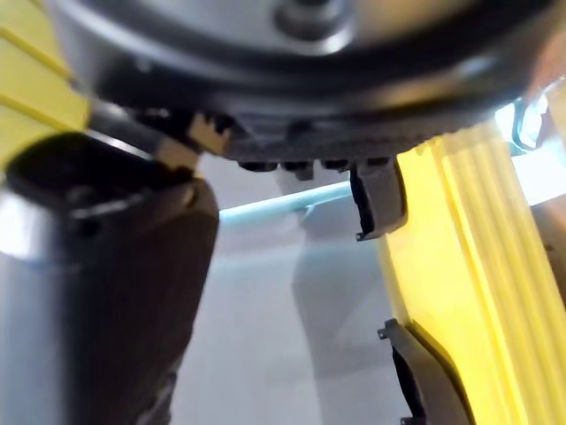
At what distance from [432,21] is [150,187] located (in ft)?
0.193

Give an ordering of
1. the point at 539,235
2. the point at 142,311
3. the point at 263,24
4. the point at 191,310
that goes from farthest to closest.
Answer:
the point at 539,235
the point at 191,310
the point at 142,311
the point at 263,24

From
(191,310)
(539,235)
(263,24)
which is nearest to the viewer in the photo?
(263,24)

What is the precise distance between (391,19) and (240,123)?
0.033 metres

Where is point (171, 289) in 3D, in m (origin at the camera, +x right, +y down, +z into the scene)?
(-0.030, 0.019, 0.070)

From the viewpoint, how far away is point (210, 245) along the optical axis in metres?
0.084

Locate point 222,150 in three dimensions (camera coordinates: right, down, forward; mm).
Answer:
(-17, -17, 70)

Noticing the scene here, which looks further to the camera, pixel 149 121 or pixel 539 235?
pixel 539 235

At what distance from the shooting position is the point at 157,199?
5.7 cm

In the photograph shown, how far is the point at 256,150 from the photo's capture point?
7.1cm

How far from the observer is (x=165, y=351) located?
7.6cm

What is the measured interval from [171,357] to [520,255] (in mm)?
212

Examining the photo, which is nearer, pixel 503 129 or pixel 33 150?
pixel 33 150

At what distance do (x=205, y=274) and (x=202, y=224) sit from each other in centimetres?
2.0

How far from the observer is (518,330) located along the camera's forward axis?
0.604 ft

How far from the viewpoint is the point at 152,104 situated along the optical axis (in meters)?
0.051

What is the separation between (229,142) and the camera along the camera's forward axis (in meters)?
0.066

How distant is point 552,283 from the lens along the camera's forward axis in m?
0.161

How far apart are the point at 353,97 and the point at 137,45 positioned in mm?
37

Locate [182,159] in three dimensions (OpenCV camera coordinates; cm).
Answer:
(-2.5, -1.4, 6.3)

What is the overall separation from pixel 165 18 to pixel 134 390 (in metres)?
0.081

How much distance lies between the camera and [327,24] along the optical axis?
1.68 inches

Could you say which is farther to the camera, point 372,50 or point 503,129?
point 503,129
